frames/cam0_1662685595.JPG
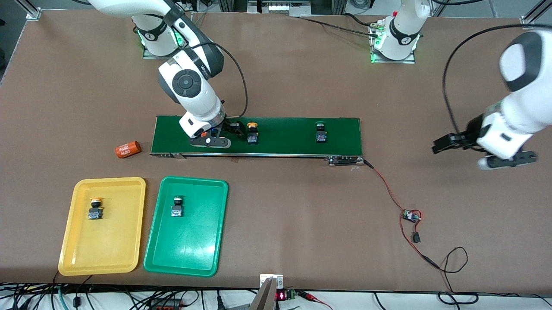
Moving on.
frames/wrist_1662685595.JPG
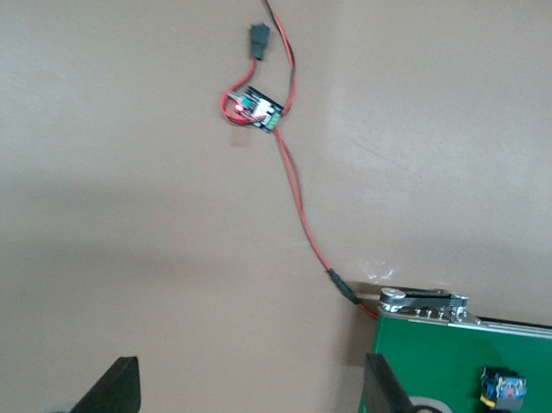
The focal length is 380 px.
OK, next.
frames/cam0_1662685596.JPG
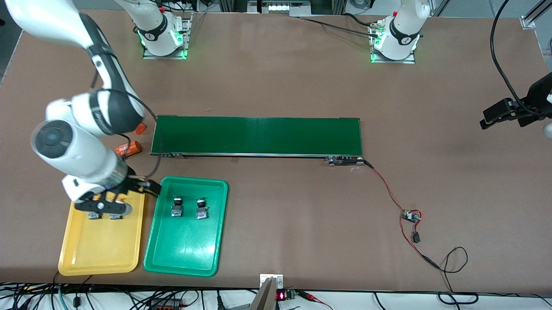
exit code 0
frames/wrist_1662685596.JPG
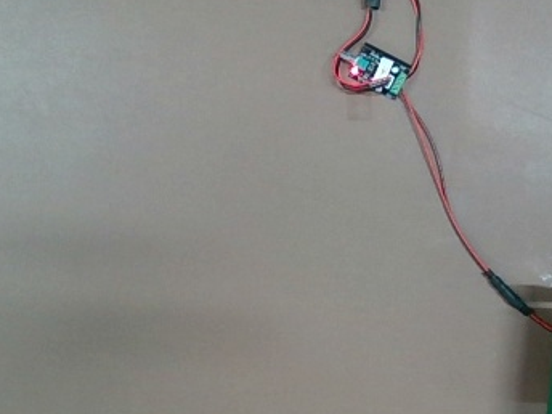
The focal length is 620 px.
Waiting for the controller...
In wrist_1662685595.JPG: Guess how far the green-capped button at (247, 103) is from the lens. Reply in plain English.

Its depth is about 44.6 cm.

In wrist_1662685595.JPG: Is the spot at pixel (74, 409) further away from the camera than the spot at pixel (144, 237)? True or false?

false

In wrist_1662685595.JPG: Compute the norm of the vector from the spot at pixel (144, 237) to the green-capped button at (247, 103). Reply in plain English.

I get 20.3 cm.

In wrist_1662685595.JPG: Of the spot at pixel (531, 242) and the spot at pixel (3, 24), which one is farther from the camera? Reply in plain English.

The spot at pixel (531, 242) is further away.

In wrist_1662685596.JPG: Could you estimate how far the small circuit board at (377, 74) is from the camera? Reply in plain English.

The small circuit board at (377, 74) sits about 56.9 cm away.

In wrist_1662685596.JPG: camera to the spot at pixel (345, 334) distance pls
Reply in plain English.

The depth is 60.1 cm.

